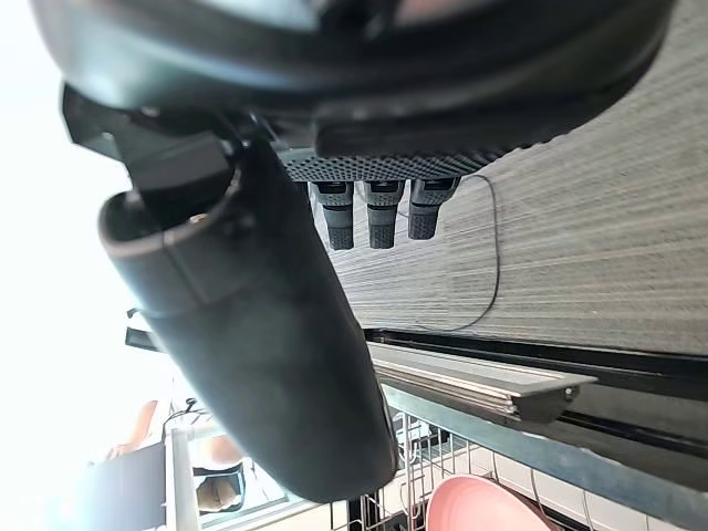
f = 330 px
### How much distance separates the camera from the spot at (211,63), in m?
0.044m or so.

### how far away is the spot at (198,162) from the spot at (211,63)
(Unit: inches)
Estimated: 0.5in.

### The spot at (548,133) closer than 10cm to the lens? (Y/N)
Y.

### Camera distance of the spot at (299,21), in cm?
Roughly 4.1cm.

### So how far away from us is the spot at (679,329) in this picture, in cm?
Somewhere near 52.6cm.

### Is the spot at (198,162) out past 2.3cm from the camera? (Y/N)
Y.

